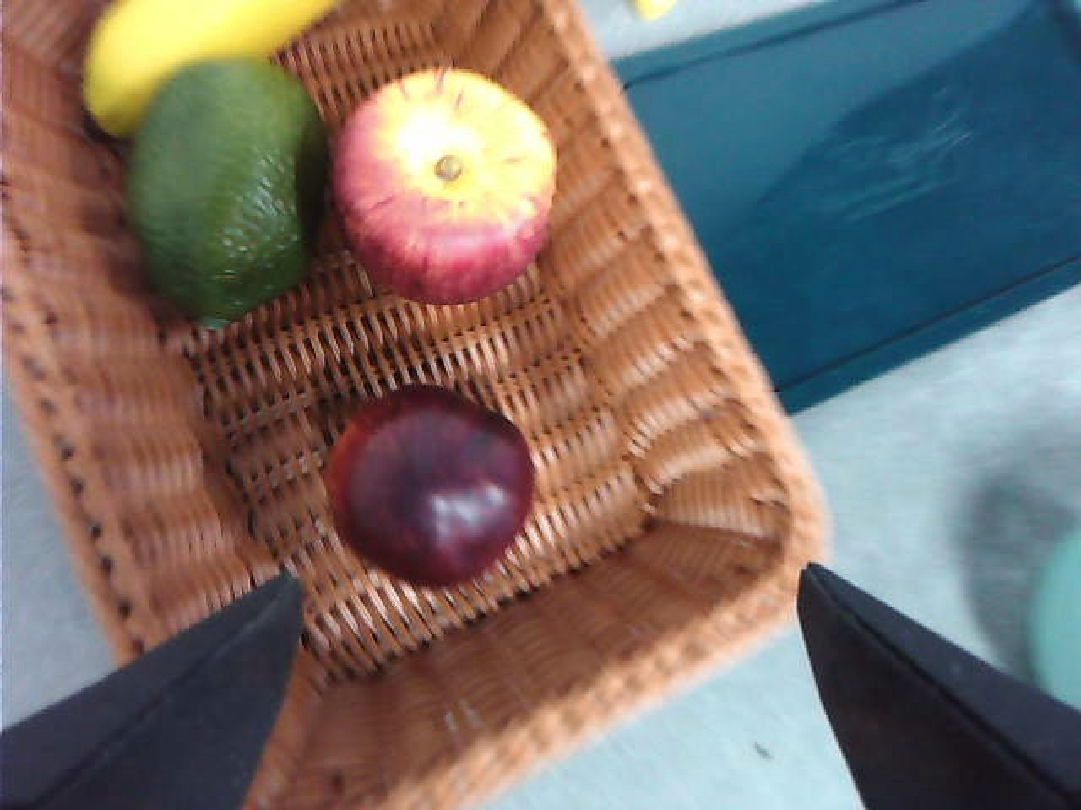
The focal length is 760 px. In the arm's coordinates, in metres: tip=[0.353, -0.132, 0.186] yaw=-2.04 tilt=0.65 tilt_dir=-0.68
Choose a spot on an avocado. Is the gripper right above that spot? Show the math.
Avocado: at (222, 184)
Where the gripper would land: (490, 608)
Offset right in the picture ≈ -0.084 m
Offset up in the picture ≈ 0.119 m
Picture right, in the arm's axes = (cos(yaw), sin(yaw)) = (cos(-2.04), sin(-2.04)) = (-0.452, -0.892)
Picture up, in the arm's axes = (-sin(yaw), cos(yaw)) = (0.892, -0.452)
Move = offset right * picture right + offset up * picture up = -0.084 * (-0.452, -0.892) + 0.119 * (0.892, -0.452) = (0.144, 0.021) m
New position = tip + move = (0.353, -0.132) + (0.144, 0.021) = (0.497, -0.111) m
Length of the move = sqrt(0.144^2 + 0.021^2) = 0.146 m
Lined up (within 0.02 m)? 0.146 >= 0.02, so no
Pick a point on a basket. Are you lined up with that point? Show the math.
Basket: at (710, 422)
Where the gripper would land: (490, 608)
Offset right in the picture ≈ 0.068 m
Offset up in the picture ≈ 0.058 m
Picture right, in the arm's axes = (cos(yaw), sin(yaw)) = (cos(-2.04), sin(-2.04)) = (-0.452, -0.892)
Picture up, in the arm's axes = (-sin(yaw), cos(yaw)) = (0.892, -0.452)
Move = offset right * picture right + offset up * picture up = 0.068 * (-0.452, -0.892) + 0.058 * (0.892, -0.452) = (0.021, -0.087) m
New position = tip + move = (0.353, -0.132) + (0.021, -0.087) = (0.374, -0.219) m
Length of the move = sqrt(0.021^2 + (-0.087)^2) = 0.089 m
Lined up (within 0.02 m)? 0.089 >= 0.02, so no
